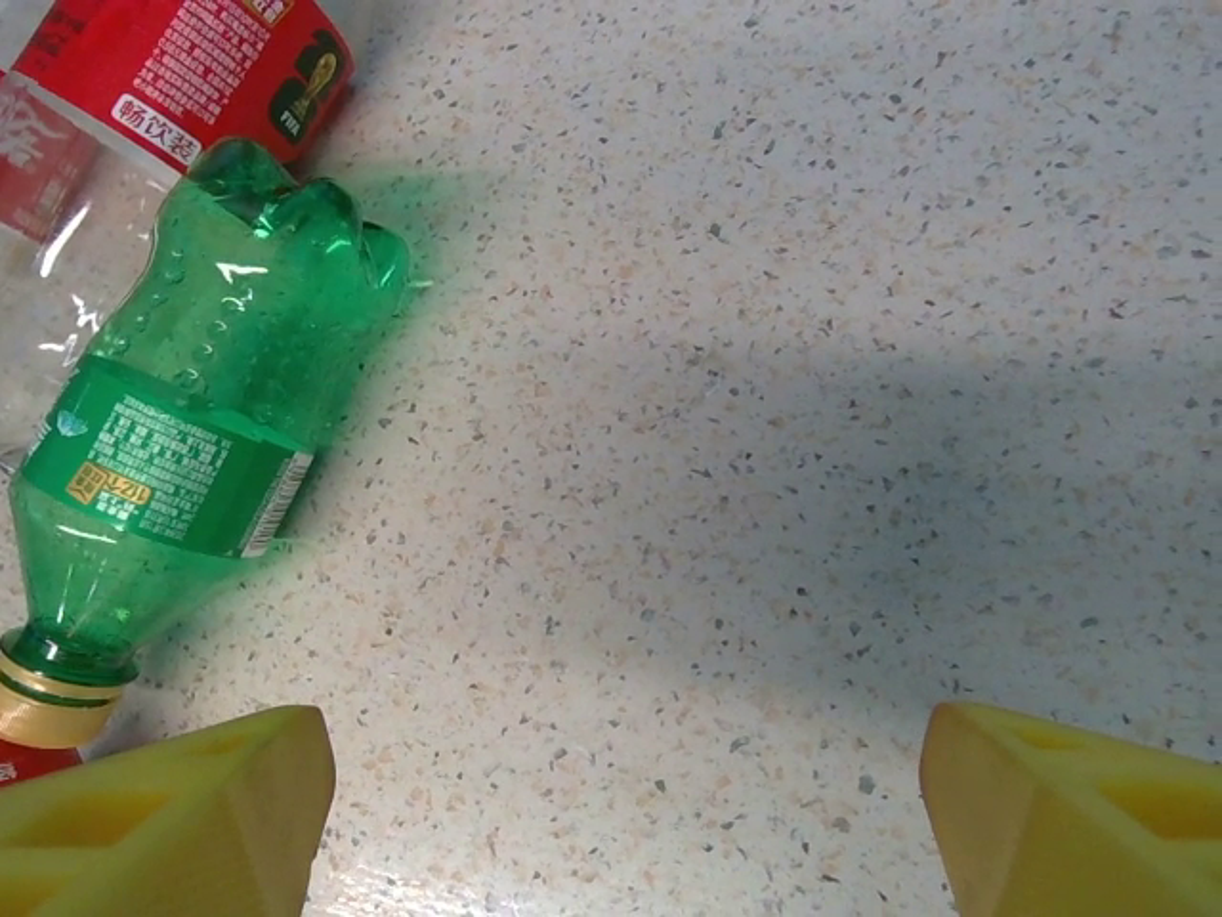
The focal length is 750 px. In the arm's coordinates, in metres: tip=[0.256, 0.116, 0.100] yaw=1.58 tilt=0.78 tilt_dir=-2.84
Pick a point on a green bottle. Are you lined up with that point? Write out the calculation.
Green bottle: pixel (172, 430)
Where the gripper would land, going straight down: (728, 715)
Error right in the picture ≈ -0.120 m
Error up in the picture ≈ 0.065 m
Picture right, in the arm's axes = (cos(yaw), sin(yaw)) = (cos(1.58), sin(1.58)) = (-0.009, 1.000)
Picture up, in the arm's axes = (-sin(yaw), cos(yaw)) = (-1.000, -0.009)
Move = error right · picture right + error up · picture up = -0.120 · (-0.009, 1.000) + 0.065 · (-1.000, -0.009) = (-0.064, -0.121) m
Goal = tip + move = (0.256, 0.116) + (-0.064, -0.121) = (0.192, -0.005) m
Length of the move = √((-0.064)² + (-0.121)²) = 0.137 m
Lined up (within 0.02 m)? 0.137 ≥ 0.02, so no
